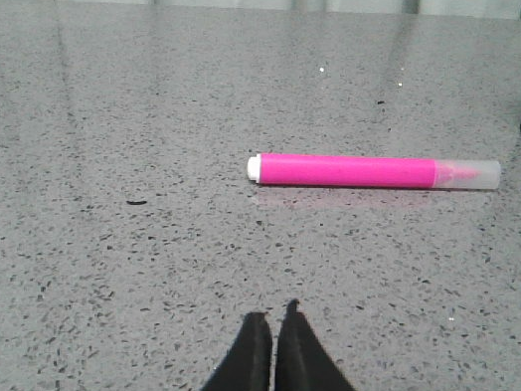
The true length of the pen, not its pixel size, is 13 cm.
